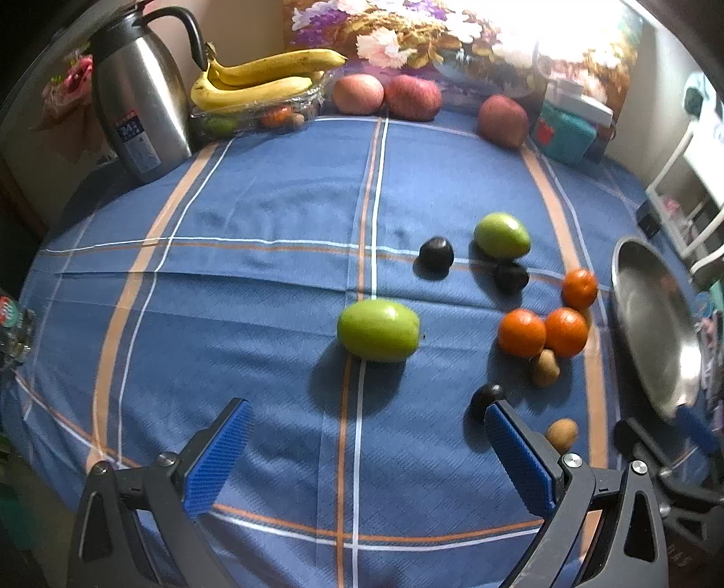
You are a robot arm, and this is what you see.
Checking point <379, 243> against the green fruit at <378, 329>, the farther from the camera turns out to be point <379, 243>.
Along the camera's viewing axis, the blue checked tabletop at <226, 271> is 0.204 metres out.
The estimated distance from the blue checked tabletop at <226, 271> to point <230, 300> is 0.028 metres.
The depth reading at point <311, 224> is 0.225 metres.
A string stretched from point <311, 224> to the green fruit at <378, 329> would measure 0.123 metres.
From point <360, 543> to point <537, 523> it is 0.130 metres.
